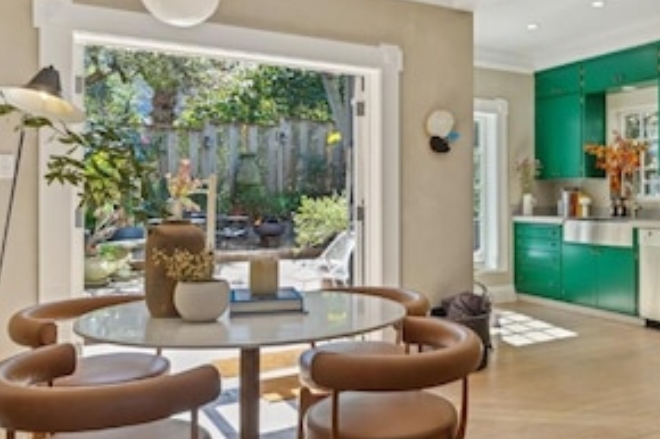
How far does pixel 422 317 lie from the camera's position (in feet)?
7.91

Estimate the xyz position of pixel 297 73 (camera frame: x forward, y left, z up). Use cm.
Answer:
(852, 36, 188)

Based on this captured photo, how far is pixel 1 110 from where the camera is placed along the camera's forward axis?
327 cm

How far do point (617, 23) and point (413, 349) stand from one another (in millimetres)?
4516

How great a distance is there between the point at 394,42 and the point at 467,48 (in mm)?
641

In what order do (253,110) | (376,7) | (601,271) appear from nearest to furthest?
(376,7) < (601,271) < (253,110)

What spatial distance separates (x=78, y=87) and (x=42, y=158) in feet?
1.37

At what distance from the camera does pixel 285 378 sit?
429 cm

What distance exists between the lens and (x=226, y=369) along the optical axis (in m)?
4.54

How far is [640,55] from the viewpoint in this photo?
5.59m

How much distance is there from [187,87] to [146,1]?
5.86 m

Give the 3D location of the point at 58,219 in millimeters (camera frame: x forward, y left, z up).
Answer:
(3654, 1374, 1)

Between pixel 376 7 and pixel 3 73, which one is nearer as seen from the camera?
pixel 3 73

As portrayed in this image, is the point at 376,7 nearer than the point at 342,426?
No

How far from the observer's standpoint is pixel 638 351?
15.0 feet

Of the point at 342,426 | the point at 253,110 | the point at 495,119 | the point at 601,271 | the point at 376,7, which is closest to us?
the point at 342,426

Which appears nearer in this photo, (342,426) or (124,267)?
(342,426)

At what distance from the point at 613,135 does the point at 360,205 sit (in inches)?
131

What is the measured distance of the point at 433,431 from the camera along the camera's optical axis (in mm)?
1842

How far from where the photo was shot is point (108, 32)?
3.76 metres

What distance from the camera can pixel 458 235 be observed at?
15.4ft

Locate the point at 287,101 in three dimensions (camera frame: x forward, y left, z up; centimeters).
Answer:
(842, 47, 151)

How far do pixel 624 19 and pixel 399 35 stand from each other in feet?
7.64
